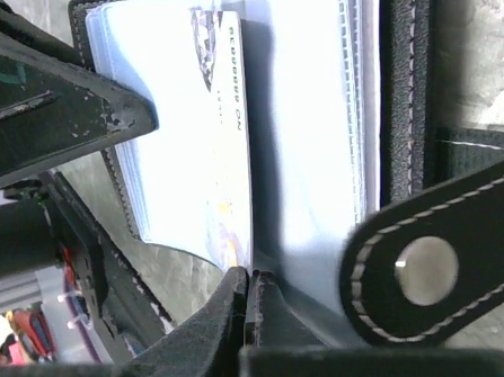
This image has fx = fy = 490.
| lateral move to align with the pale card at (220, 123) | Left: 1 centimetre |
| approach-axis distance from the fingertips to the pale card at (220, 123) | 3 centimetres |
